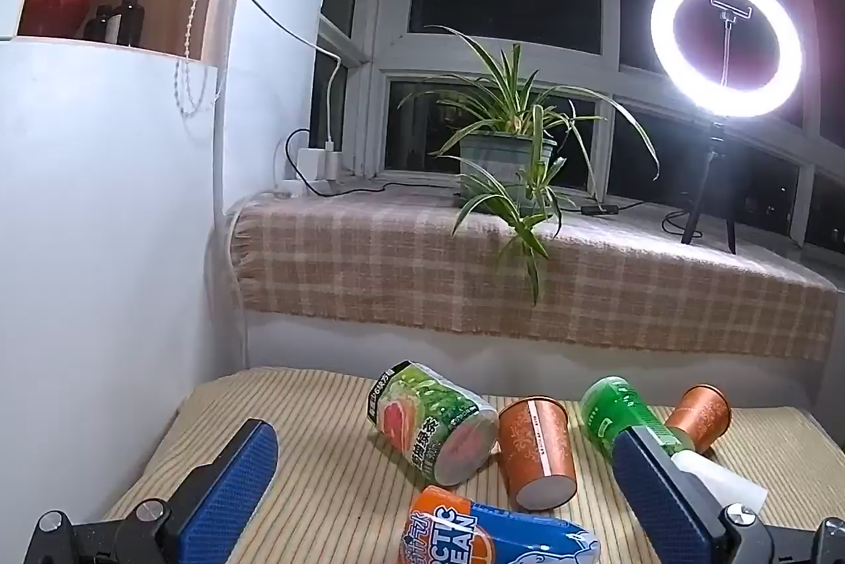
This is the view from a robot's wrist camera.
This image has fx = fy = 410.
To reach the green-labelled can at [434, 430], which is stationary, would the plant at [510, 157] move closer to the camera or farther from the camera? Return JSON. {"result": "closer"}
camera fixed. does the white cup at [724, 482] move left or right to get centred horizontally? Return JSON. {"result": "left"}
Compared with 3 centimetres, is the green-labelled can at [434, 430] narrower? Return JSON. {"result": false}
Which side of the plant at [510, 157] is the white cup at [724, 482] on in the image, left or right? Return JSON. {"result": "right"}
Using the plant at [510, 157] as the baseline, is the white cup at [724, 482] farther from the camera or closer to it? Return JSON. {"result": "closer"}
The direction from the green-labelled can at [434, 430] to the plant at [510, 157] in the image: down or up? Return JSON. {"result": "up"}
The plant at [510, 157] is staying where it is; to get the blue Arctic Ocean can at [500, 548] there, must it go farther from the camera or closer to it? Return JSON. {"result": "farther"}
